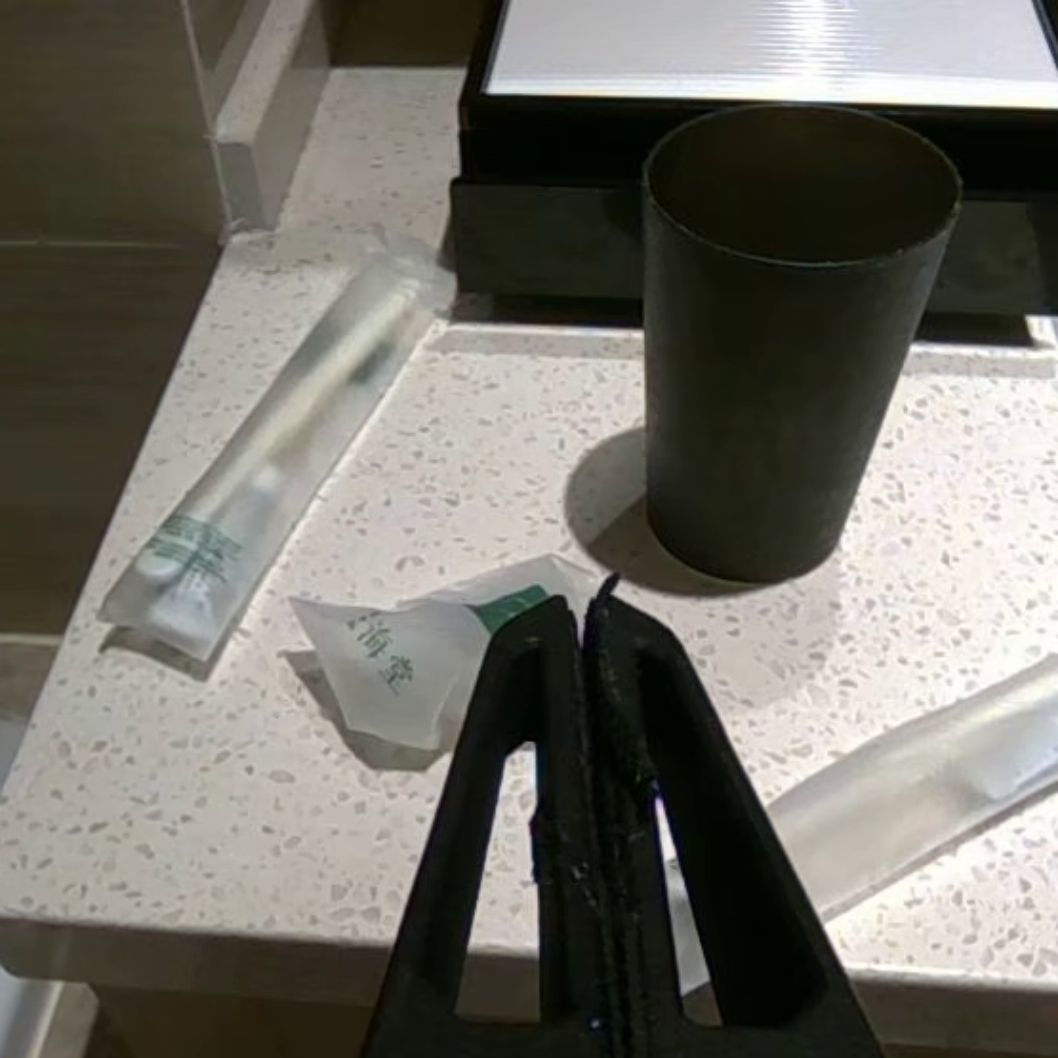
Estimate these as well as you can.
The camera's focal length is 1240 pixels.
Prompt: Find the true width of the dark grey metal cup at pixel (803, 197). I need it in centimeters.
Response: ~6.5 cm.

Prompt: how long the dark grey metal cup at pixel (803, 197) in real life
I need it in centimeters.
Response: ~12.4 cm.

